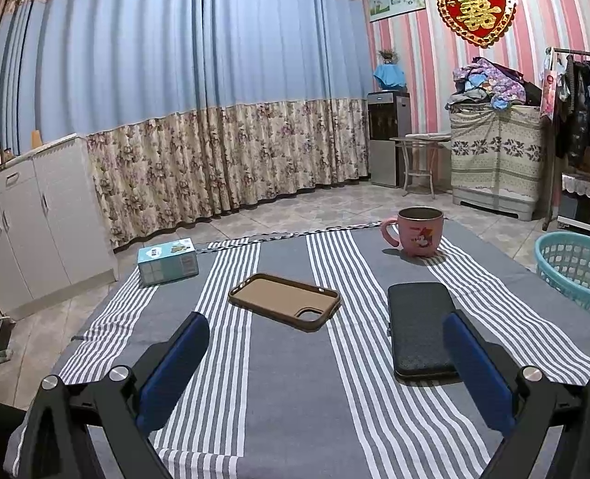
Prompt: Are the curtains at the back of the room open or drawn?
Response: The curtains are drawn shut.

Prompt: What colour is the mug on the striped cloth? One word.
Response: Pink

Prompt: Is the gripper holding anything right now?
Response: No, the gripper is open and there's nothing in its grasp.

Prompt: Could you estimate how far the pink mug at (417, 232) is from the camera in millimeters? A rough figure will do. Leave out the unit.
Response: 420

